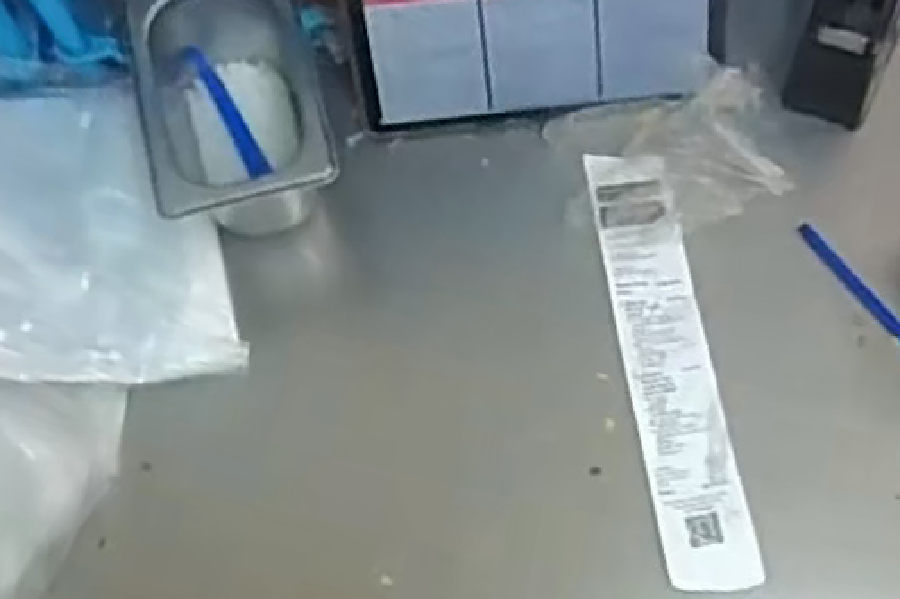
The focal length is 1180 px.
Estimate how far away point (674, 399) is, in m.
0.759
